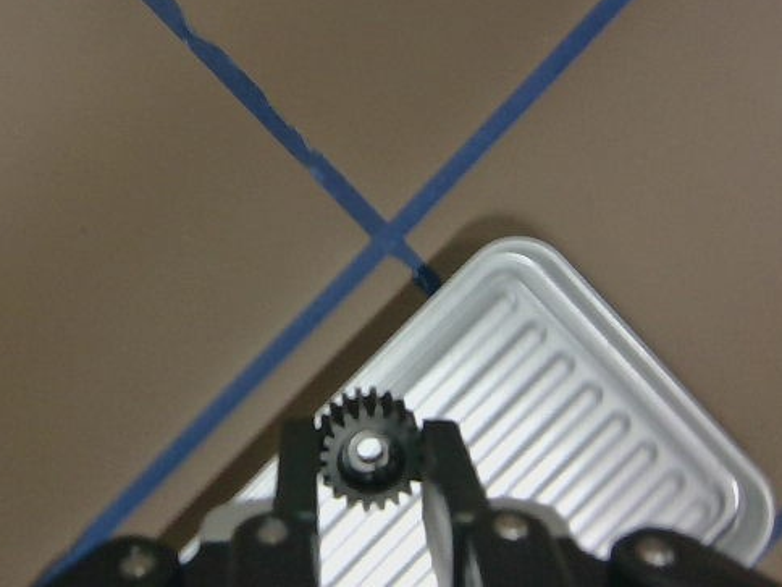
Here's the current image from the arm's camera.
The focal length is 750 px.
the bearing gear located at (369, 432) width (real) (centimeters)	1.9
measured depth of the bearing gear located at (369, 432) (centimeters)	14.8
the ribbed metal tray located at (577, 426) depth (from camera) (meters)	0.350
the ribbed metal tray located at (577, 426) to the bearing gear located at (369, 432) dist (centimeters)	23.8
